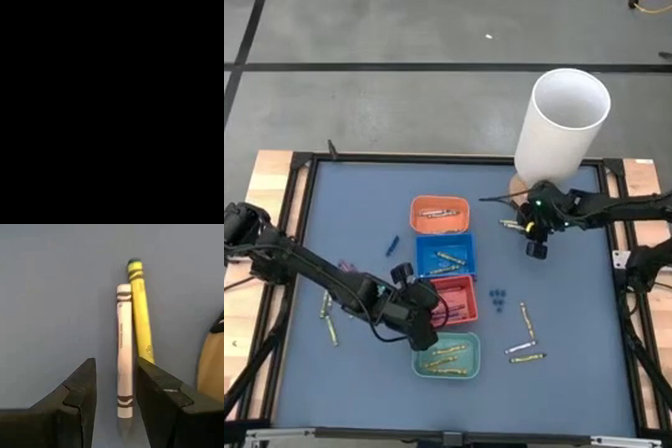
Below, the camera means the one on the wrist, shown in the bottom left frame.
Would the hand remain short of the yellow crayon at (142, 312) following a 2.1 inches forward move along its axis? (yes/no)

No

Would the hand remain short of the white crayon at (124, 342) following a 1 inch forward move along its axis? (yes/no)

No

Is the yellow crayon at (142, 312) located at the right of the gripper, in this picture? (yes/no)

Yes

